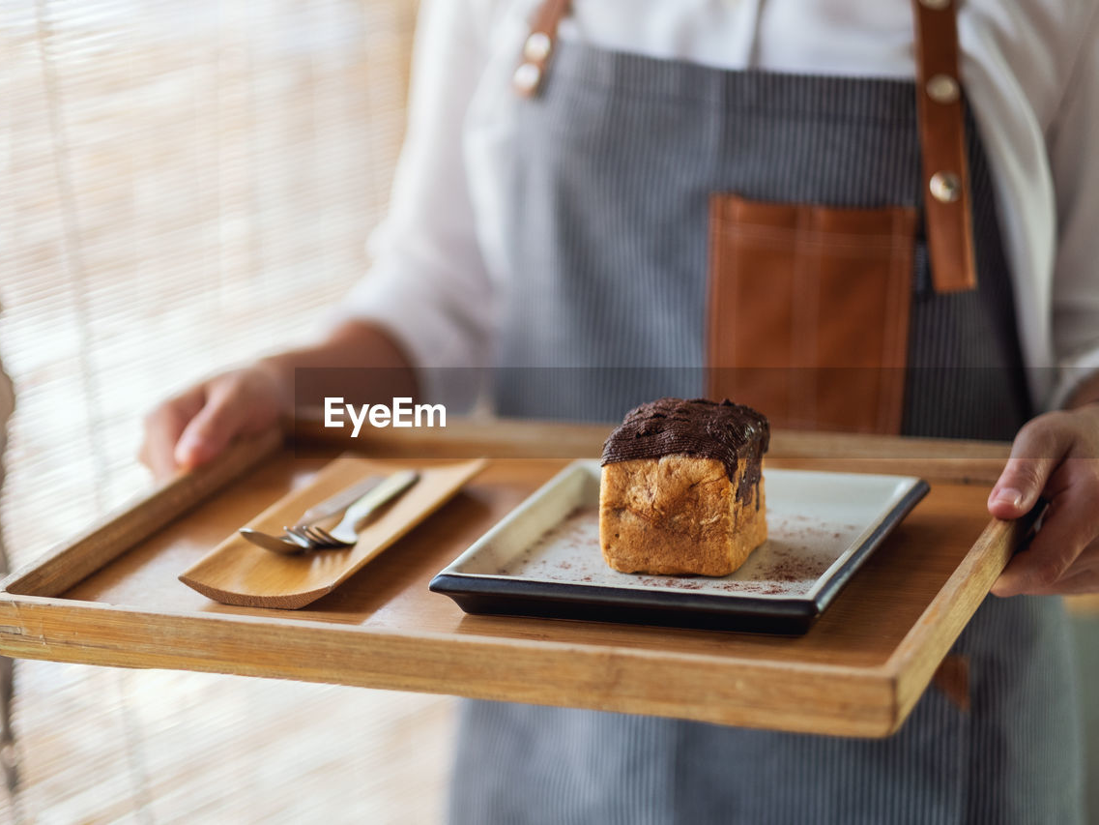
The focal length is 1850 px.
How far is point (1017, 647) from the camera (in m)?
0.98
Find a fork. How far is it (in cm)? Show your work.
Position in the image: (312, 518)
Edge pixels: (259, 546), (380, 480)
Size in pixels = sqrt((380 - 259)**2 + (546 - 480)**2) = 138 px
Actual size ~ 6.2 cm
Distance = focal length * actual size / size in pixels = 1850 * 6.2 / 138 = 83.1 cm
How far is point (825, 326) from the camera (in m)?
0.97
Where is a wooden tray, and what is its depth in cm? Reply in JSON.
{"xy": [520, 653], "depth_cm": 68.2}
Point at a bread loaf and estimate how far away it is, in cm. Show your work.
Position in the image: (683, 488)
Edge pixels: (635, 572), (733, 402)
Size in pixels = sqrt((733 - 635)**2 + (572 - 402)**2) = 196 px
Actual size ~ 8.0 cm
Distance = focal length * actual size / size in pixels = 1850 * 8.0 / 196 = 75.5 cm
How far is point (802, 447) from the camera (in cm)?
91.8
